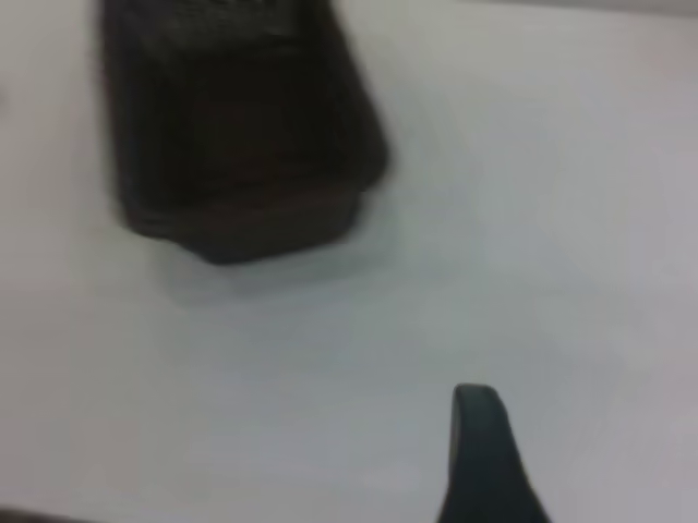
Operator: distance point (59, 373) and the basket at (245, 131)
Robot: Somewhere around 24.6 centimetres.
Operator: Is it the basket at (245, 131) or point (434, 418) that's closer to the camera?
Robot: Point (434, 418) is nearer.
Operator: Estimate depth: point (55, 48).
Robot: 67.8 centimetres.
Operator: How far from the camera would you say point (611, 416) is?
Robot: Close to 45.6 centimetres.
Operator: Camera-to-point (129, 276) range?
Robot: Point (129, 276) sits about 53.0 centimetres away.
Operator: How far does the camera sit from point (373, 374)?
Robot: About 47.9 centimetres.
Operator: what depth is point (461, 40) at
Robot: That's 67.3 centimetres.
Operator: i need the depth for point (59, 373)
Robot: Maybe 48.7 centimetres.
